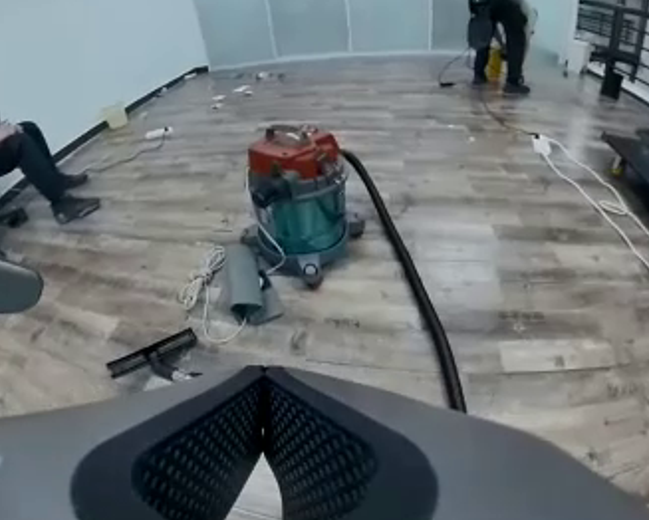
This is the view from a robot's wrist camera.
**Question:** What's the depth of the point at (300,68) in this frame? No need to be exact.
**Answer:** 343 cm

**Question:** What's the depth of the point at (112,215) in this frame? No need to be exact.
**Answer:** 134 cm

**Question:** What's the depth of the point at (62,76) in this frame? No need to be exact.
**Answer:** 183 cm

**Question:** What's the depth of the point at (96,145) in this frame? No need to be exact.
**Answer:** 215 cm

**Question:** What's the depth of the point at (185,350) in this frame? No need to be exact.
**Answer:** 83 cm

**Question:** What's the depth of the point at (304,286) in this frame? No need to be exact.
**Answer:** 100 cm

